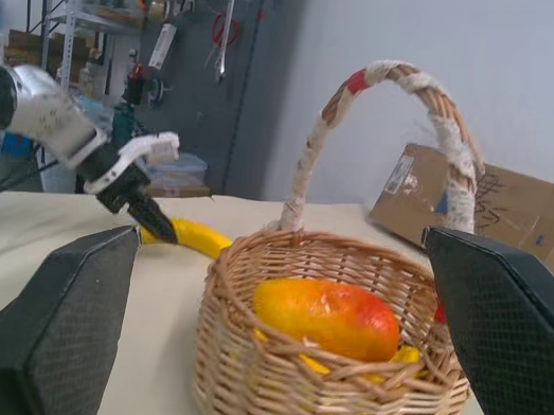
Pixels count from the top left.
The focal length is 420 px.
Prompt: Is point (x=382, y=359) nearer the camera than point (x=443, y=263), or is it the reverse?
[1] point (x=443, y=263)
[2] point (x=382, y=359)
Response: [1] point (x=443, y=263)

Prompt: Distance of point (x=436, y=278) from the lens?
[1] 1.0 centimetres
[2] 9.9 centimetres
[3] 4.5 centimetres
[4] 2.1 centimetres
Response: [2] 9.9 centimetres

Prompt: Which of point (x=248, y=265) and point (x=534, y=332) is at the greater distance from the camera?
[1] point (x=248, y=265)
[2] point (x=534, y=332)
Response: [1] point (x=248, y=265)

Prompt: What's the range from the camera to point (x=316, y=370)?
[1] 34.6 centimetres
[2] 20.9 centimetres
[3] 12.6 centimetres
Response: [2] 20.9 centimetres

